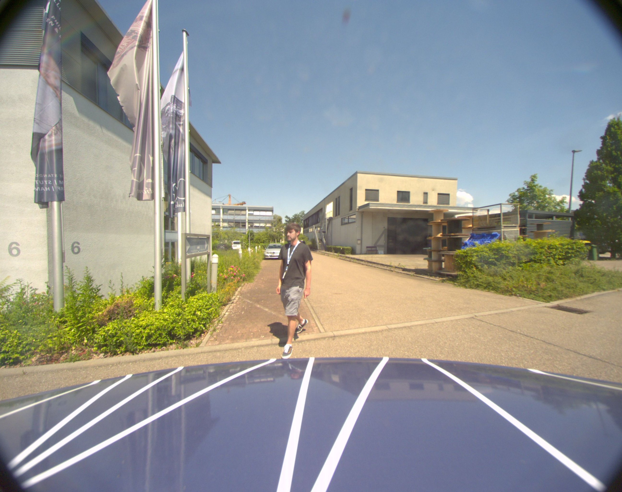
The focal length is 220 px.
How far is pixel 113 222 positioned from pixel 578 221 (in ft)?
90.8

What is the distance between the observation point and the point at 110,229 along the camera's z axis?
8180 mm

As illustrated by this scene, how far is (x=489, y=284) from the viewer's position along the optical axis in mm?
6589

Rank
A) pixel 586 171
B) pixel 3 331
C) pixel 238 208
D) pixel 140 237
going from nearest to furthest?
pixel 3 331 → pixel 140 237 → pixel 586 171 → pixel 238 208

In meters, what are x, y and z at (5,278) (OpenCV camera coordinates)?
(-8.25, 0.80, 5.88)

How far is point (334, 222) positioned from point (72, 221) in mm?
28923

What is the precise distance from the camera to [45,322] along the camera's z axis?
3.80 m

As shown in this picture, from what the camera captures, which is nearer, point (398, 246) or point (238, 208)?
point (398, 246)

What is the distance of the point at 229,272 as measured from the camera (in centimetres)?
787

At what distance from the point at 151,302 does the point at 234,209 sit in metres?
51.9

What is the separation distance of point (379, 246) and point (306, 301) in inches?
899

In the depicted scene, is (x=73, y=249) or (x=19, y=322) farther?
(x=73, y=249)

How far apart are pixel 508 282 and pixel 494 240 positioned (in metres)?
2.87

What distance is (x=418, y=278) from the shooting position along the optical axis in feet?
31.8

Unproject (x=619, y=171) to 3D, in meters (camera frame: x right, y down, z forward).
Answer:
(19.57, -4.86, 13.88)

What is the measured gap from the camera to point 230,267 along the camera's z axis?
8882 mm

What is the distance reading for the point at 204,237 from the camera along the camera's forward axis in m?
17.4

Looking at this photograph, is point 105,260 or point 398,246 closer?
point 105,260

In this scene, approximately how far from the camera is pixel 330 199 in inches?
1413

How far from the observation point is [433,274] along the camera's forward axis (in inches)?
386

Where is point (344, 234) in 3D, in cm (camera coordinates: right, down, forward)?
(419, -187, 2844)

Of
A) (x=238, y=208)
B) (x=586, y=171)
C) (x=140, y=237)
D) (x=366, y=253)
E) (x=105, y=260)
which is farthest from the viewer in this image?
(x=238, y=208)

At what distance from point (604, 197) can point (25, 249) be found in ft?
92.3
